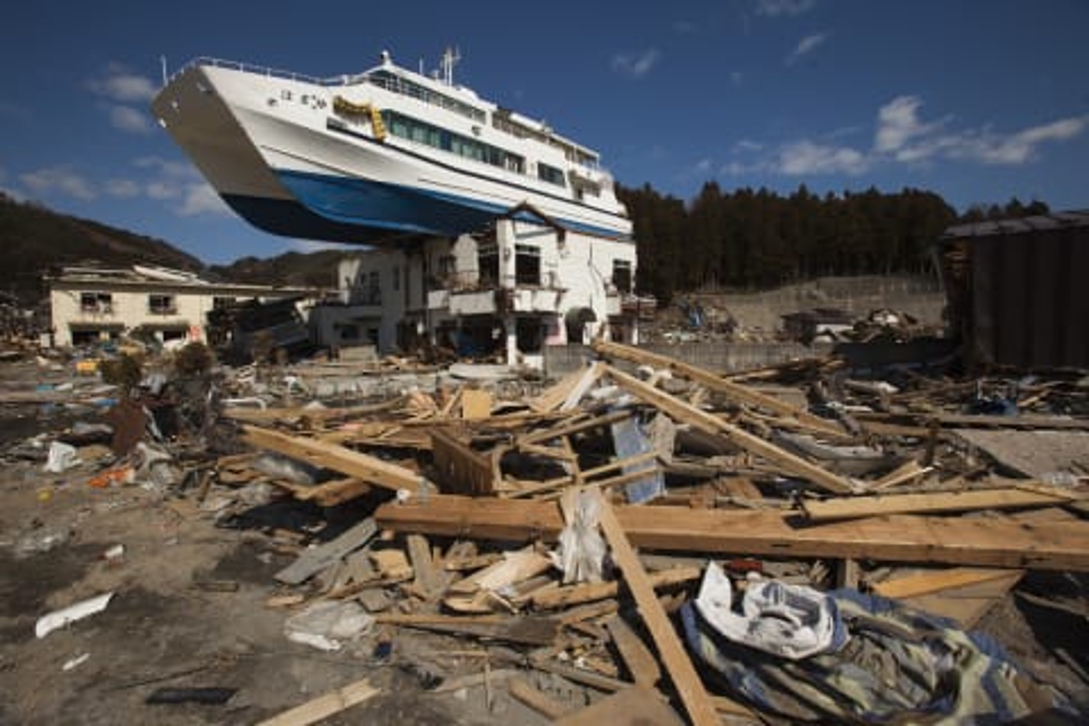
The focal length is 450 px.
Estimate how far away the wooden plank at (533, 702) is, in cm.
283.2
